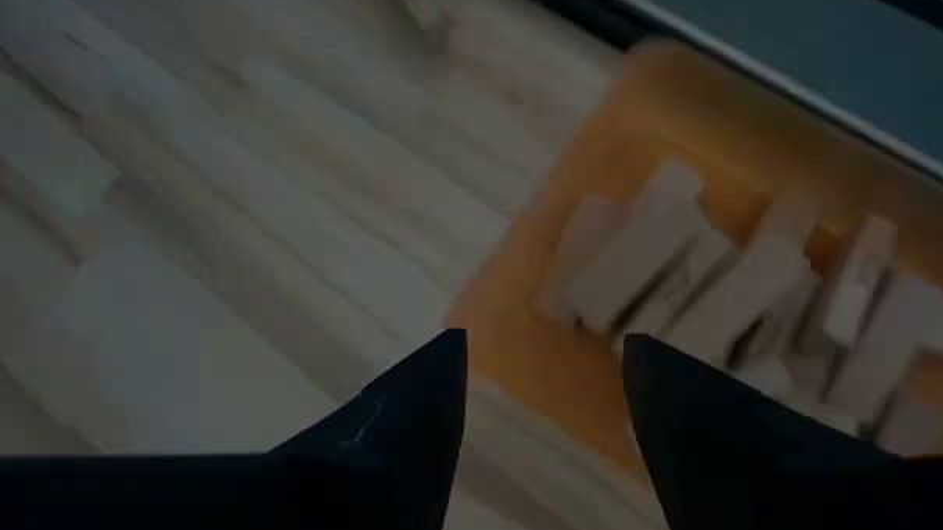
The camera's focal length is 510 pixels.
Operator: Suppose a fan blew on the orange tray at <683, 111> from the side that faces away from the centre of the picture. Which way would it get pushed, right or left?
Robot: left
Operator: Is the tan wooden block at <597, 219> in the direction the gripper goes when it moves right in the camera image?
Robot: yes
